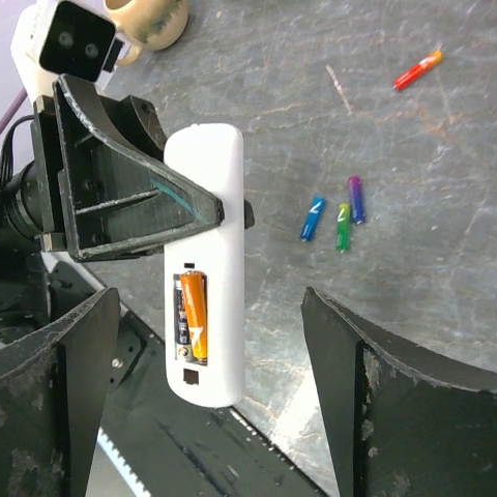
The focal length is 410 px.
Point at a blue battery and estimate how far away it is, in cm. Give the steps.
Position in the image: (317, 207)
Endpoints: (305, 241), (320, 197)
Size in the image = sqrt((320 - 305)**2 + (241 - 197)**2) = 46 px
True size ~ 4.3 cm
Depth = focal length * true size / size in the image = 410 * 4.3 / 46 = 38.3 cm
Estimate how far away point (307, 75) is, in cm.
42.7
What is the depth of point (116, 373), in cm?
43.3
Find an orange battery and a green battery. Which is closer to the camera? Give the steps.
Orange battery: at (193, 280), depth ~ 19.1 cm
Green battery: at (345, 209), depth ~ 35.2 cm
Depths: 19.1 < 35.2
Answer: orange battery
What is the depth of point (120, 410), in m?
0.42
